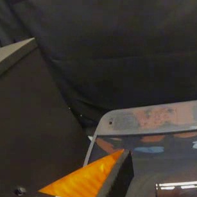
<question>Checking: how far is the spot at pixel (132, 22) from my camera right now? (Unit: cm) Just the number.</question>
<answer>70.6</answer>
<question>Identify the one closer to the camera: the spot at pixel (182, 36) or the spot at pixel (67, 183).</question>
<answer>spot at pixel (67, 183)</answer>
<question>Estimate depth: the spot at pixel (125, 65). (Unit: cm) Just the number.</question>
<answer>84.3</answer>
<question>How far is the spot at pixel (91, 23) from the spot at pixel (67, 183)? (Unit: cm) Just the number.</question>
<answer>76.3</answer>
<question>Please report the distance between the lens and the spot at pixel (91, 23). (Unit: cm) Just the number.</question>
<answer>77.4</answer>
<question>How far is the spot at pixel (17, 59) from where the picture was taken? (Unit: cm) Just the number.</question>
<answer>25.2</answer>
